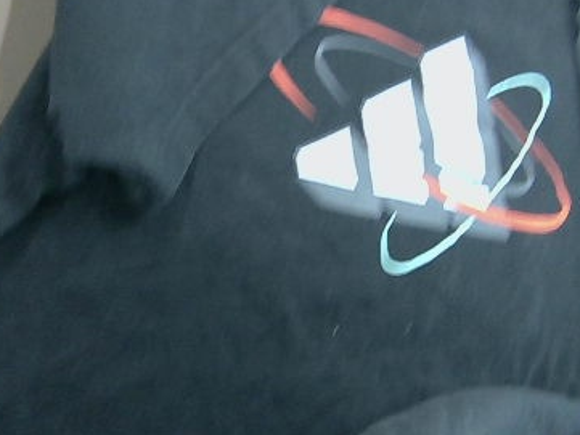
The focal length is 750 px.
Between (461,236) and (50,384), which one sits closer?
(50,384)

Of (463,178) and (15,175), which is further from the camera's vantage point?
(463,178)

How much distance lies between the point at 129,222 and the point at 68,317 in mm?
52

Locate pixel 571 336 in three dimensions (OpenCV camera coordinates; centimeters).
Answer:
(19.1, 8.1, 51.8)

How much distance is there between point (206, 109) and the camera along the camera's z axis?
0.365m

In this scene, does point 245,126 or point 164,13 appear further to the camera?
point 245,126

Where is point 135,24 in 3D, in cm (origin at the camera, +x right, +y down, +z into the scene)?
(-7.1, -8.9, 34.3)

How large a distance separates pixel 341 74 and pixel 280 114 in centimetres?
4.5

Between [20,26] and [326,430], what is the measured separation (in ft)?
0.827

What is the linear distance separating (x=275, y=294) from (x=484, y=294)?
15.2 centimetres

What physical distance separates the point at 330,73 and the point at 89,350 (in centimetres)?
19.1

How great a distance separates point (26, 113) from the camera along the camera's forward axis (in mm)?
324

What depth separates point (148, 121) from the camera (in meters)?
0.342

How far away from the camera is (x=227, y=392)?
374mm

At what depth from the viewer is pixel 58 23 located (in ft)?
1.060

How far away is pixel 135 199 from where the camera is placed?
34.9 centimetres

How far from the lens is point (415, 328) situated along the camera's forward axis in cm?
43.3

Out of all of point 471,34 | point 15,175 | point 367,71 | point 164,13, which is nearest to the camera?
point 15,175

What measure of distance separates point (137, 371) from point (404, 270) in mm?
163

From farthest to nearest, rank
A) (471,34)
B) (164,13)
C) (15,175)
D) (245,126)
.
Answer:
(471,34) → (245,126) → (164,13) → (15,175)

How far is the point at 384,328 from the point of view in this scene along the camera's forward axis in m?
0.421

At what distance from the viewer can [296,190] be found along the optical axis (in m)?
0.394

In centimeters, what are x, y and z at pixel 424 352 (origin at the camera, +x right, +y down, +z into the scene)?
(7.8, 7.8, 43.6)
